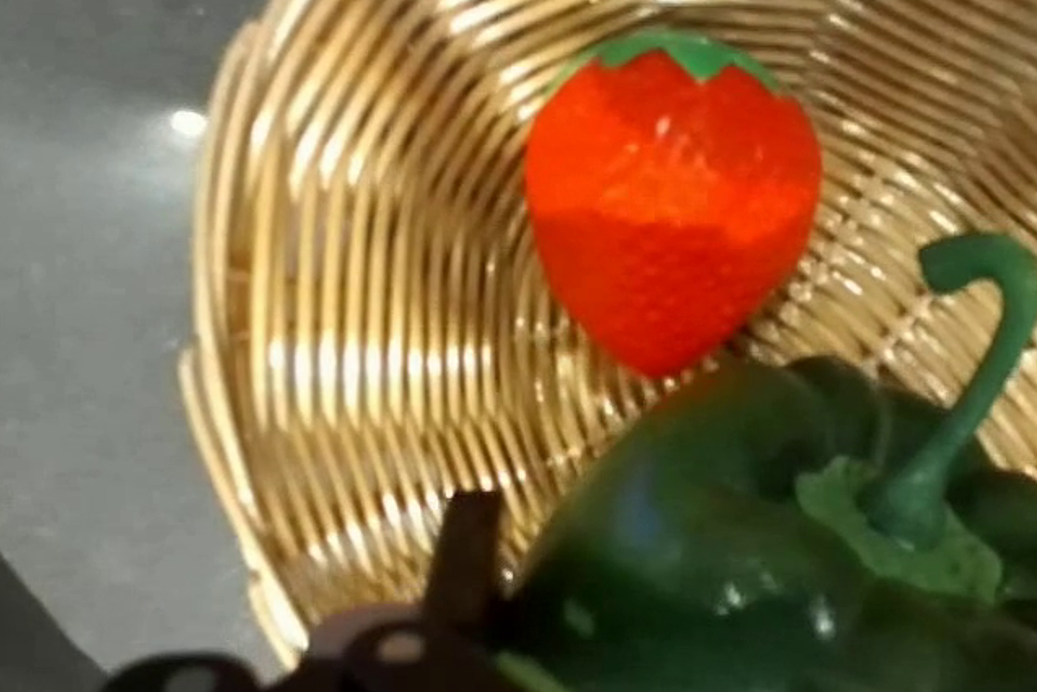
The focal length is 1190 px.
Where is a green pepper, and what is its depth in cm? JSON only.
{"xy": [798, 629], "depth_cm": 13.5}
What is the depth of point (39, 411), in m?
0.24
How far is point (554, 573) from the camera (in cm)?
14.9
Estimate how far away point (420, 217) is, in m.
0.20
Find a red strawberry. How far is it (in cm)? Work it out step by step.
Pixel: (673, 197)
Edge pixels: (557, 300), (768, 88)
Apparent size = √((768 - 557)² + (300 - 88)²) = 299 px
Real size ≈ 4.4 cm
Depth = focal length × real size / apparent size = 1190 × 4.4 / 299 = 17.5 cm
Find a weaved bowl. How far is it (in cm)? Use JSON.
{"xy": [342, 258], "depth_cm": 18.7}
